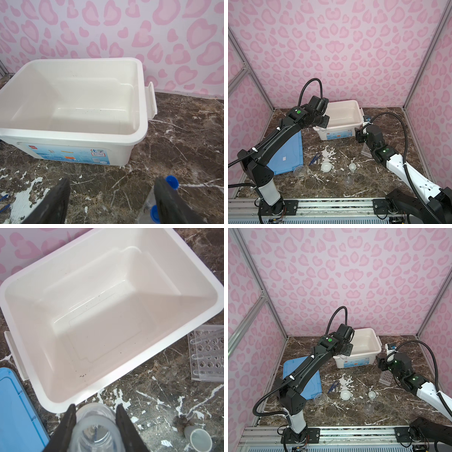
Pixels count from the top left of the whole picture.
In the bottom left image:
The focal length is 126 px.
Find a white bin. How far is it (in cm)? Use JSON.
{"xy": [163, 276], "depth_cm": 27.1}
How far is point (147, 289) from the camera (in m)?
0.33
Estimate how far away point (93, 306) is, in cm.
38.5
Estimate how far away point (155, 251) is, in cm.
26.0
